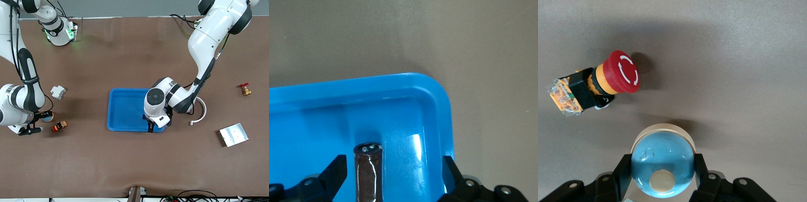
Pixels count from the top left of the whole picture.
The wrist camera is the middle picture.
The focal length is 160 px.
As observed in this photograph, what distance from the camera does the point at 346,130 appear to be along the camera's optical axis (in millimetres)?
179

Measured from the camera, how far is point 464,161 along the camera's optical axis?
0.189 meters

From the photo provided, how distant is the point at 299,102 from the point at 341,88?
44mm

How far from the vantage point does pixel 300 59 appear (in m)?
0.170

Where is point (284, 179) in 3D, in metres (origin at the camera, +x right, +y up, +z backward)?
(-0.136, -0.087, -0.183)

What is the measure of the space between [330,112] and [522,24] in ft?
0.743

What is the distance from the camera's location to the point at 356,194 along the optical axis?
0.168 m

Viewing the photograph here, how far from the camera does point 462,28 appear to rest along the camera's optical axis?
17.1cm

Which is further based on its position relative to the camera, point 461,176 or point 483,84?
point 483,84

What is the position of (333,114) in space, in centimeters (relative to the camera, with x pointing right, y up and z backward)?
(-7.8, -1.2, -17.5)

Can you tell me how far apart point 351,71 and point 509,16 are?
0.578ft

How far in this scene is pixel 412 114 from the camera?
0.179m

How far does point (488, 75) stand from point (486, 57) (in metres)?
0.020

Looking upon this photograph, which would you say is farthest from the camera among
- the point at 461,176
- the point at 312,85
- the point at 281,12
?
the point at 281,12

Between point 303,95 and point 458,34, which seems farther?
point 458,34

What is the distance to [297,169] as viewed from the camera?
182 millimetres

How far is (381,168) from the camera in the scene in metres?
0.168

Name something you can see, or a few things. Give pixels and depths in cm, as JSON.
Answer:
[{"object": "capacitor", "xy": [368, 172], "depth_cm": 16.2}, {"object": "blue tray", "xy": [395, 77], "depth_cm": 14.4}]
